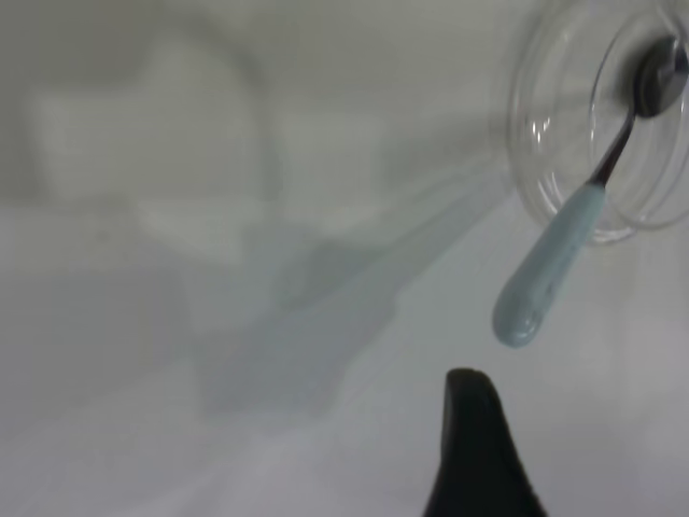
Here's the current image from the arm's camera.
how much behind the spoon at x=549, y=264 is pixel x=479, y=101
[m] Just the number.
Answer: 0.036
Verify: pixel x=542, y=271 has smaller depth from the camera than pixel x=410, y=271.
Answer: Yes.
does the camera sit more than 0.1m from pixel x=518, y=117
Answer: Yes.
Tell me by how much pixel x=421, y=404 is farther from the camera than pixel x=125, y=405. [m] Just the number.
Answer: 0.052
Which is closer to the camera if you compare pixel x=273, y=232 and the lid at x=538, y=129?
Answer: pixel x=273, y=232
Can you measure pixel x=410, y=271 to the lid at x=538, y=129? [m] Just the number.
Answer: 0.065
Not the pixel distance, the real one: how far is the spoon at x=549, y=264 from pixel x=479, y=101? [m] Just the number.
Answer: 0.062
how far is it pixel x=542, y=271 to pixel x=421, y=404
[m] Just the number.
Answer: 0.070
